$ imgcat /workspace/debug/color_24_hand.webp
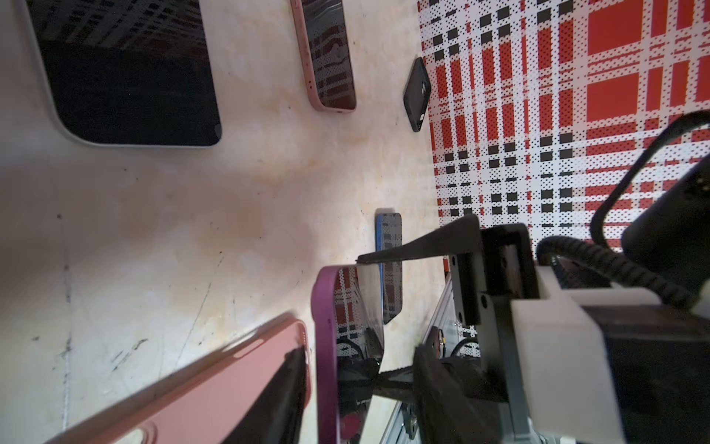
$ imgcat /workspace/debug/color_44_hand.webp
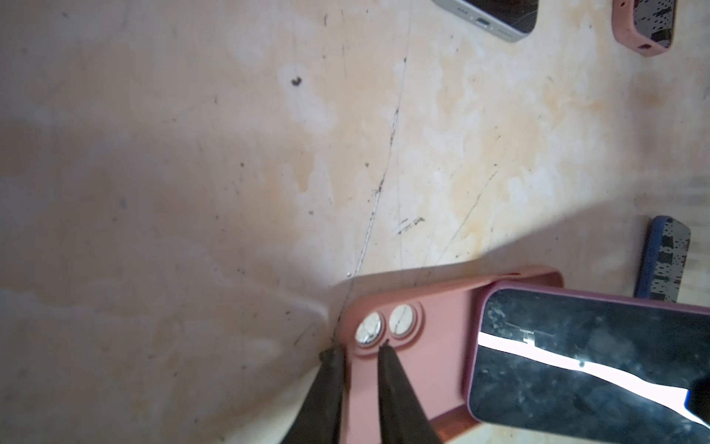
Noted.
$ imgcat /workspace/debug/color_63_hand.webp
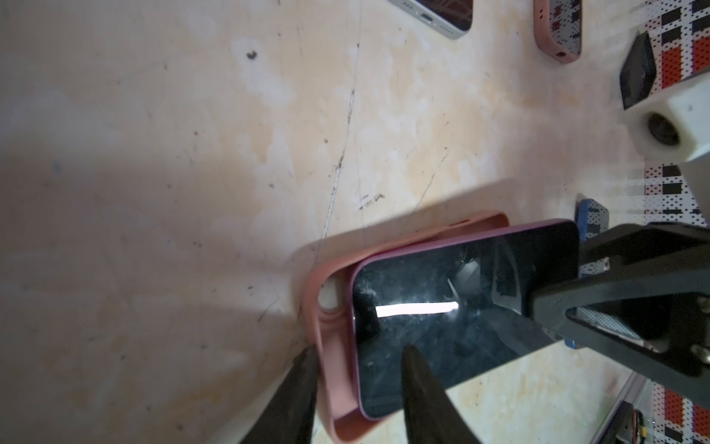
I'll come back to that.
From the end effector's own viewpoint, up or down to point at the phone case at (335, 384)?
down

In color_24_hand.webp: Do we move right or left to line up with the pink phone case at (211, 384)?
left

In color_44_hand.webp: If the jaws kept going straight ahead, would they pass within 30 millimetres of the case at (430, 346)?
no

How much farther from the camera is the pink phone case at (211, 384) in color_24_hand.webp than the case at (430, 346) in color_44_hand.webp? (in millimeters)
34 millimetres

